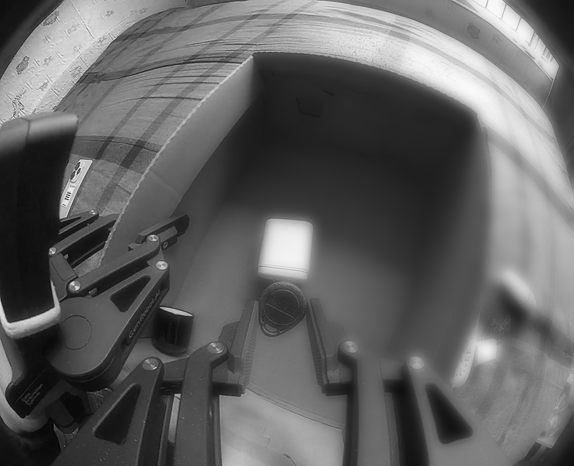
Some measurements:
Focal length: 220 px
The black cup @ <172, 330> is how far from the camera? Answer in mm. 173 millimeters.
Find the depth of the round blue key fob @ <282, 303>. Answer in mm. 117 millimeters.
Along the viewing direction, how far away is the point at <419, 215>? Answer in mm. 200 millimeters.
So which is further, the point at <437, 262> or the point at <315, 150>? The point at <315, 150>.
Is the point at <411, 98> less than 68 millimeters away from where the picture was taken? No.
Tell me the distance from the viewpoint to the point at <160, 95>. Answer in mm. 310 millimeters.
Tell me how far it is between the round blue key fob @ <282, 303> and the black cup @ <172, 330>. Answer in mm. 123 millimeters.
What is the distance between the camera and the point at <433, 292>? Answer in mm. 136 millimeters.
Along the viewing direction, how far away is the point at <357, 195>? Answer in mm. 213 millimeters.
